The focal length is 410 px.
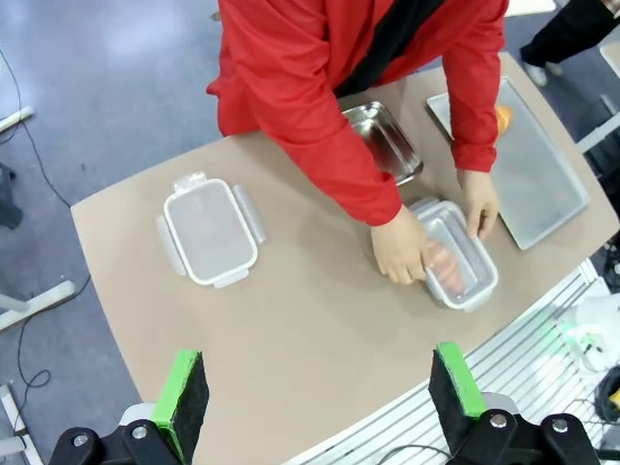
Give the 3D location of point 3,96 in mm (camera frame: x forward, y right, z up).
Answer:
(1714, -1697, 767)

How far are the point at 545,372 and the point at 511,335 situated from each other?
147 millimetres

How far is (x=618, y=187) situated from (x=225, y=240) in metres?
2.286

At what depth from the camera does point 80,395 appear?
1.369m

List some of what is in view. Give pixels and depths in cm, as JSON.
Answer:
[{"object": "table", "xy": [295, 328], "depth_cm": 69.5}]

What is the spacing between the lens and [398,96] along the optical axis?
89.4 cm

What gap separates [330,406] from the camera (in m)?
0.659

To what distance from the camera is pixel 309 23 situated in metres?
0.475

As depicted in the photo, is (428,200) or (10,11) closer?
(428,200)

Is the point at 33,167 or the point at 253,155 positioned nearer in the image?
the point at 253,155

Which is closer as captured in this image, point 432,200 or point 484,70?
point 484,70

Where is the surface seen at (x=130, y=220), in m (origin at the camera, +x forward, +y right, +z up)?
(0.716, -0.336, 0.024)

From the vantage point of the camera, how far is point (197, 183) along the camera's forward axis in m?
0.753

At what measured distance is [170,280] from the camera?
0.693 metres

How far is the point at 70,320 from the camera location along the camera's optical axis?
4.783 ft

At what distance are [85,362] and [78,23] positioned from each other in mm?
1897

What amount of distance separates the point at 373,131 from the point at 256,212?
0.307 metres

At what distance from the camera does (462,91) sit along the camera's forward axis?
2.233 feet
